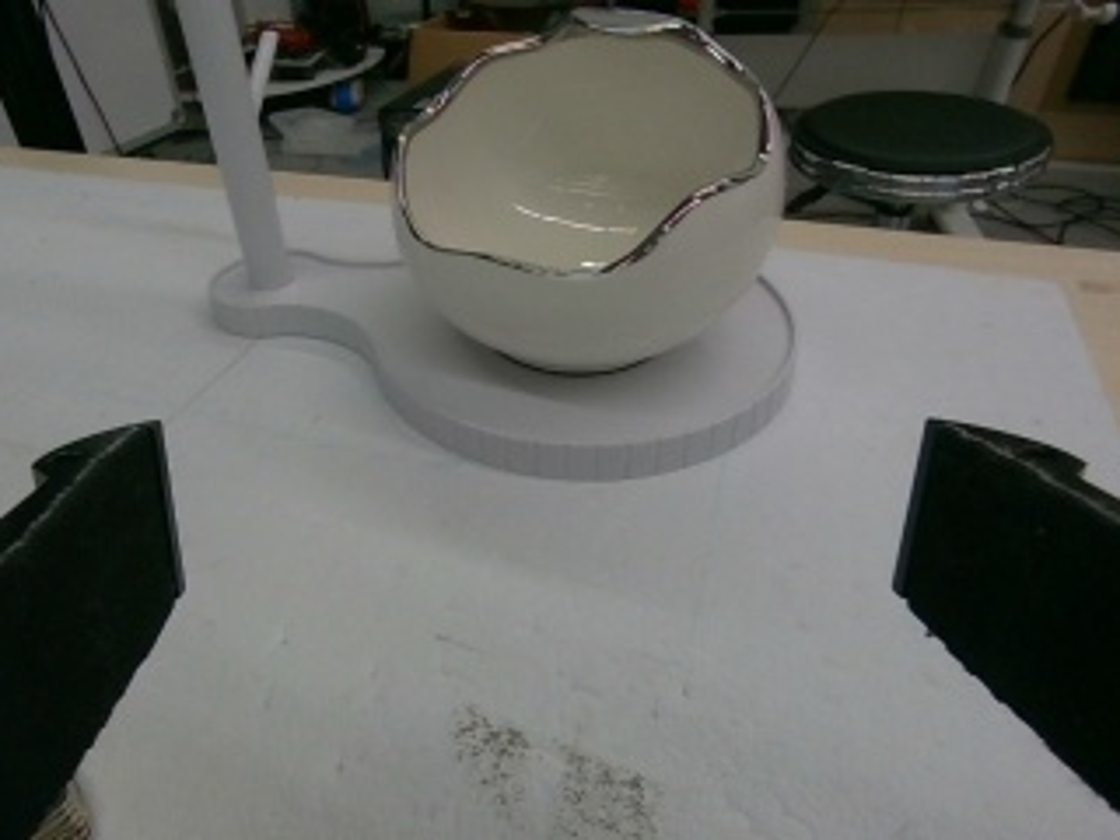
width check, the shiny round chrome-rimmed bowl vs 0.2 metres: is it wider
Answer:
No
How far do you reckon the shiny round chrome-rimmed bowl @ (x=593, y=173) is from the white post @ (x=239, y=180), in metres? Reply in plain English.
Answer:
About 0.148 metres.
